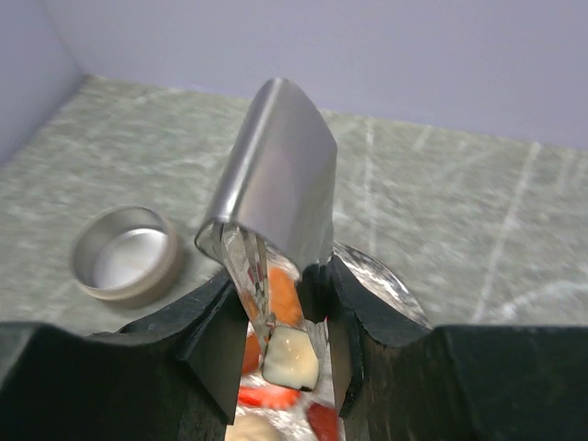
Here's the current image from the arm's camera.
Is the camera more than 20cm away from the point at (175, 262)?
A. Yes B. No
A. Yes
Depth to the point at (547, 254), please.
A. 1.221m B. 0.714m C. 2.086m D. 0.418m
D. 0.418m
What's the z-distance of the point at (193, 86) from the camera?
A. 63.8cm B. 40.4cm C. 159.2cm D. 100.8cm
A. 63.8cm
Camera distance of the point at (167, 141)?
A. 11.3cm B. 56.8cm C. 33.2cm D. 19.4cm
B. 56.8cm
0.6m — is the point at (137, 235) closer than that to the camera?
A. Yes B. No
A. Yes
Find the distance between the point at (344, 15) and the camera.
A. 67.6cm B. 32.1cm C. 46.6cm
C. 46.6cm
